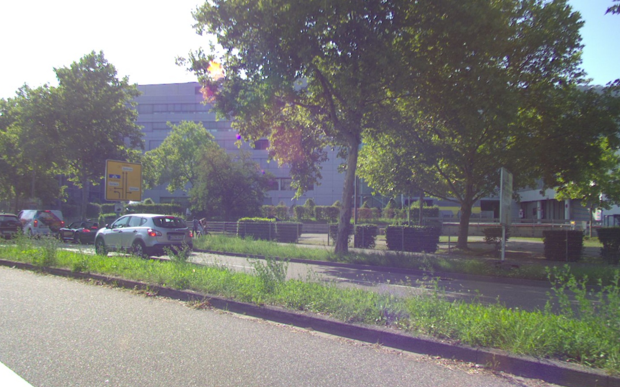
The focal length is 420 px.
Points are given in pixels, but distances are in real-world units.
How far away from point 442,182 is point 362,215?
22423mm

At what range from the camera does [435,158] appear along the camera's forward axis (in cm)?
2215

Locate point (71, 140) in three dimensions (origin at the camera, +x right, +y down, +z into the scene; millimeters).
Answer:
(-20130, -4347, 34747)

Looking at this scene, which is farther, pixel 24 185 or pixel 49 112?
pixel 24 185

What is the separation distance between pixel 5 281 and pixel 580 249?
20.7 metres

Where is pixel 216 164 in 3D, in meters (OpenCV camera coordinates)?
(-9.41, -2.83, 41.82)

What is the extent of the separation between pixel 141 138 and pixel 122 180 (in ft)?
16.5

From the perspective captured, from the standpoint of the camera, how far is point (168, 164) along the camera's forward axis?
60256 millimetres

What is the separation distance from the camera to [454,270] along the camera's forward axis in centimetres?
1242

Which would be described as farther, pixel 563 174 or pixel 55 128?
pixel 55 128

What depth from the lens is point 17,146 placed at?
3060 cm

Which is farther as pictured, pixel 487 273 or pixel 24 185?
pixel 24 185

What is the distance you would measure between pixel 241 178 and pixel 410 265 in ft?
98.9

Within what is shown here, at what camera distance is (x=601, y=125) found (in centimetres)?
1924

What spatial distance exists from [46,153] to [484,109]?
2799 centimetres

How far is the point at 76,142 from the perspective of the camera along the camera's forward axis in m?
29.2

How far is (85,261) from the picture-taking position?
30.4 ft

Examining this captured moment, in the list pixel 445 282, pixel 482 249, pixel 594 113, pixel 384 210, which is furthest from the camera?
pixel 384 210

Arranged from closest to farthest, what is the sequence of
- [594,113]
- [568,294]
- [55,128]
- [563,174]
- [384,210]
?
1. [568,294]
2. [594,113]
3. [563,174]
4. [55,128]
5. [384,210]

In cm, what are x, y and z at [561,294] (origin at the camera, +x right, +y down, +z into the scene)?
(551, 216, 958)

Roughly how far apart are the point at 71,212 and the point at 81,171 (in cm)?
2622

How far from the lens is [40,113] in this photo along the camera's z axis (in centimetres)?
2858

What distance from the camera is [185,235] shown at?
12.8 m
